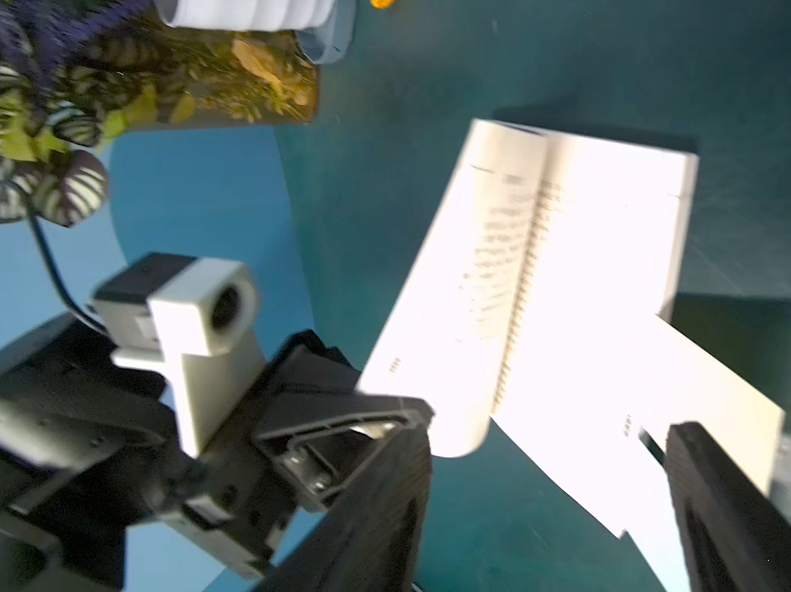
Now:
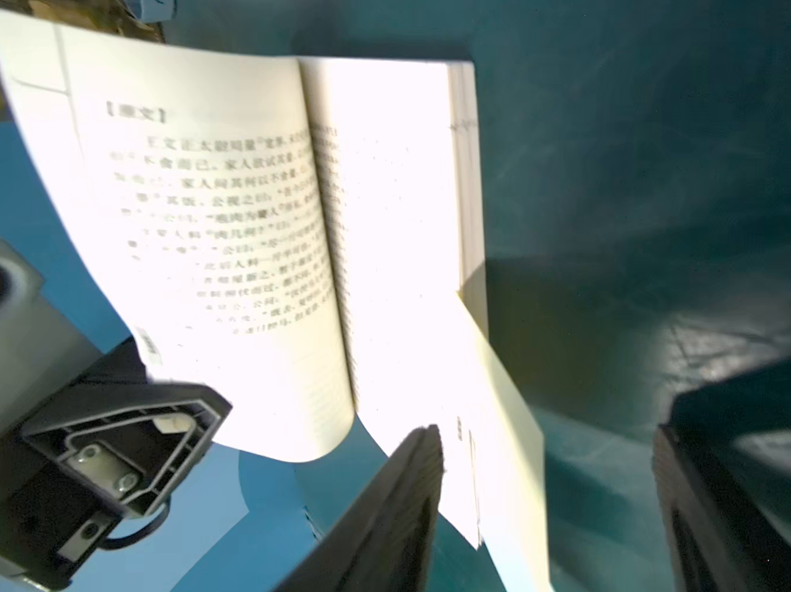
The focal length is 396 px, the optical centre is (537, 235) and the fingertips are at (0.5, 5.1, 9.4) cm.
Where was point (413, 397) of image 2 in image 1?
[574, 399]
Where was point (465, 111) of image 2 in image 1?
[688, 187]
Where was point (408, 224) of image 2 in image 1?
[610, 258]
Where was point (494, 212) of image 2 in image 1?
[686, 259]
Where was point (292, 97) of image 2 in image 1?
[538, 160]
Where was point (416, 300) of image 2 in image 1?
[610, 319]
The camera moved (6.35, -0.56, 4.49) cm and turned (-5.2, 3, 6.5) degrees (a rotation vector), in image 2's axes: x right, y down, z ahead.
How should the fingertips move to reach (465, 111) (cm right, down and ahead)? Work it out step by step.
In image 1: (688, 187)
Lens distortion: small
With the camera's turn undone = (688, 187) rotated by (5.2, -3, -6.5) degrees = (659, 136)
Parallax in x = 659 - 465 = 194 px
Pixels from centre = 659 - 537 = 122 px
Depth = (focal length * move right - pixels from centre * move ahead) / parallax = (396 * 6.35 - 122 * 4.49) / 194 = (2514.6 - 547.78) / 194 = 1966.82 / 194 = 10.1 cm
Right of the camera ≈ -1.8 cm
Down from the camera ≈ -2.9 cm
From the fingertips = (right, down, depth) - fingertips = (-1.8, -2.9, 10.1) - (0.5, 5.1, 9.4) = (-2.3, -8.0, 0.7) cm
Between the fingers? no
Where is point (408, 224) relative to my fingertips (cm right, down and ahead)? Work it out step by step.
In image 1: (610, 258)
Lens distortion: small
With the camera's turn undone = (610, 258) rotated by (5.2, -3, -6.5) degrees = (589, 215)
Parallax in x = 589 - 408 = 181 px
Pixels from centre = 589 - 537 = 52 px
Depth = (focal length * move right - pixels from centre * move ahead) / parallax = (396 * 6.35 - 52 * 4.49) / 181 = (2514.6 - 233.48) / 181 = 2281.12 / 181 = 12.6 cm
Right of the camera = (x - centre x) * depth / focal length = (408 - 537) * 12.6 / 396 = -4.1 cm
Down from the camera = (y - centre y) * depth / focal length = (224 - 235) * 12.6 / 396 = -0.3 cm
From the fingertips = (right, down, depth) - fingertips = (-4.1, -0.3, 12.6) - (0.5, 5.1, 9.4) = (-4.6, -5.4, 3.2) cm
Between the fingers? no
